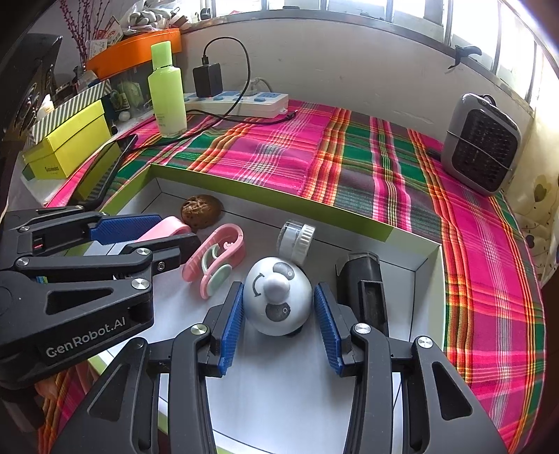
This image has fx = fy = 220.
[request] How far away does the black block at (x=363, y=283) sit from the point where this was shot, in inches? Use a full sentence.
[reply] The black block at (x=363, y=283) sits 4.2 inches from the camera.
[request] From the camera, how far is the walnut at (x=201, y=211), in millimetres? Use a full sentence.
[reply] The walnut at (x=201, y=211) has a depth from the camera of 142 millimetres.
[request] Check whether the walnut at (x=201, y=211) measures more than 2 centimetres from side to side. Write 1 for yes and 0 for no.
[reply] 1
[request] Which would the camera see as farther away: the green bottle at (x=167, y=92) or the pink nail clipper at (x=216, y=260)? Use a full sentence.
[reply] Given the green bottle at (x=167, y=92) and the pink nail clipper at (x=216, y=260), the farther one from the lens is the green bottle.
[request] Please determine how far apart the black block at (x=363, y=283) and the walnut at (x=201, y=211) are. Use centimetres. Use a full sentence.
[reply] The 3D distance between the black block at (x=363, y=283) and the walnut at (x=201, y=211) comes to 11.2 centimetres.
